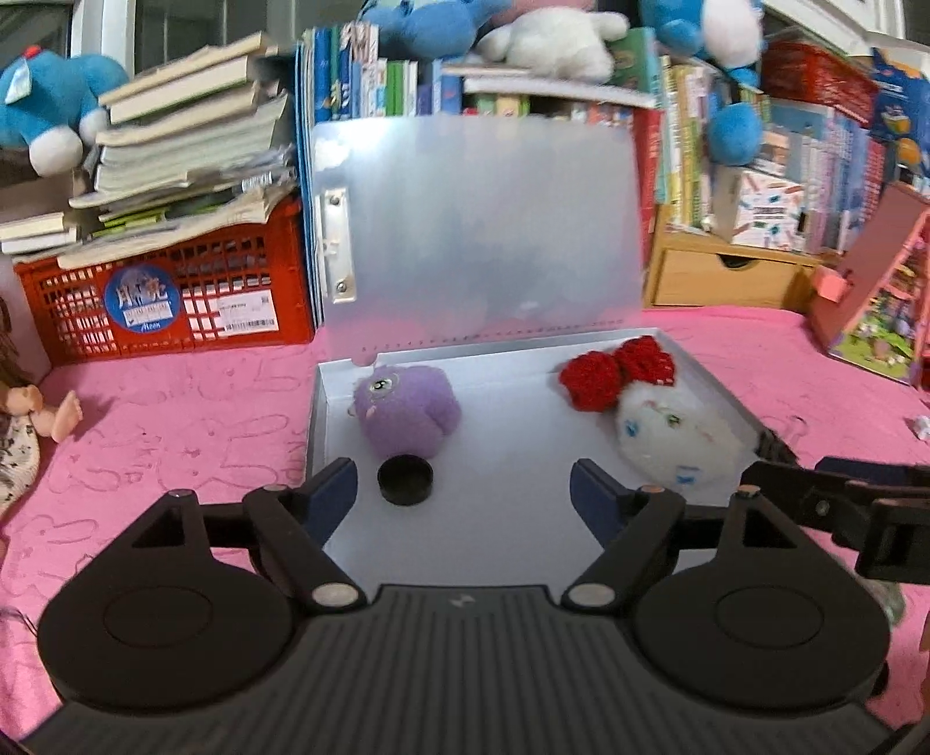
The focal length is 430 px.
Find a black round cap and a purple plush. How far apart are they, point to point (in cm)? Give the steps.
Black round cap: pixel (406, 477), depth: about 25.1 cm
Purple plush: pixel (406, 410), depth: about 27.4 cm
Offset across the image: about 3.8 cm
Depth offset = 27.4 - 25.1 = 2.3 cm
Distance = sqrt(offset across the image^2 + depth offset^2) = sqrt(3.8^2 + 2.3^2) = 4.4 cm
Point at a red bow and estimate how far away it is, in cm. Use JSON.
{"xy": [646, 361], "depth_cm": 30.2}
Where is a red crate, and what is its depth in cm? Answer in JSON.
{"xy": [168, 296], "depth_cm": 36.4}
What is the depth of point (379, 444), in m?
0.270
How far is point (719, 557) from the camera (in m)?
0.063
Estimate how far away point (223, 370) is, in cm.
36.4
